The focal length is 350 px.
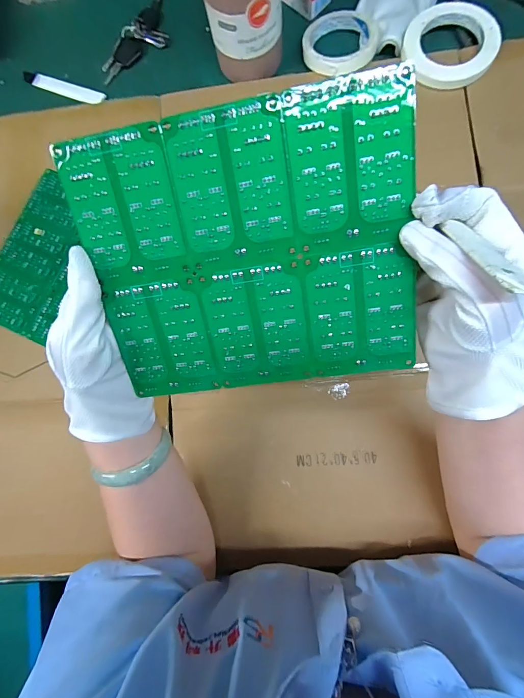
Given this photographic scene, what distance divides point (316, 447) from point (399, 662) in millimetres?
228

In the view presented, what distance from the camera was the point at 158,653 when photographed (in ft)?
0.69

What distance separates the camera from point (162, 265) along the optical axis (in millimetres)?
229

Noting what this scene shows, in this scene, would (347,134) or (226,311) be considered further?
(226,311)

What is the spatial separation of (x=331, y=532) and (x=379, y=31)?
0.62 metres

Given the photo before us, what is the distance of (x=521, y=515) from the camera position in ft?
0.93

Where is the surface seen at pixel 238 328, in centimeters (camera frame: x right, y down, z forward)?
(-1.7, -1.4, 24.3)

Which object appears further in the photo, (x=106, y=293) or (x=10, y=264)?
(x=10, y=264)

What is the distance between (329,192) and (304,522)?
1.109 feet

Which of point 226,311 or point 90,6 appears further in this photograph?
point 90,6

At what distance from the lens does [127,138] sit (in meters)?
0.20

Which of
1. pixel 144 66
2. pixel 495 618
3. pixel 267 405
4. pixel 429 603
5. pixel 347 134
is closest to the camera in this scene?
pixel 347 134

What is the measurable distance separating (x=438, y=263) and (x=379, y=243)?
0.121 ft

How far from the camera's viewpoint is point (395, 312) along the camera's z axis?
9.02 inches

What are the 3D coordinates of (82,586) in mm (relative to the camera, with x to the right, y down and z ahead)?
(-145, 193, 281)

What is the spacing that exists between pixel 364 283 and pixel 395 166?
0.07 m

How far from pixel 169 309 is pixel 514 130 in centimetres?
48.4

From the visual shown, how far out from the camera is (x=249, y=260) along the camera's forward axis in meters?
0.22

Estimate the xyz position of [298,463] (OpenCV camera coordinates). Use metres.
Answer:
(0.042, 0.131, 0.395)

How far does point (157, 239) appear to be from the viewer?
0.22m

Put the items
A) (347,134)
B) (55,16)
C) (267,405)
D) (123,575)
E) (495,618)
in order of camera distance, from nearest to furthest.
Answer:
(347,134) < (495,618) < (123,575) < (267,405) < (55,16)

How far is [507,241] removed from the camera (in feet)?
0.67

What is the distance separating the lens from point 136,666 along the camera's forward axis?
7.86 inches
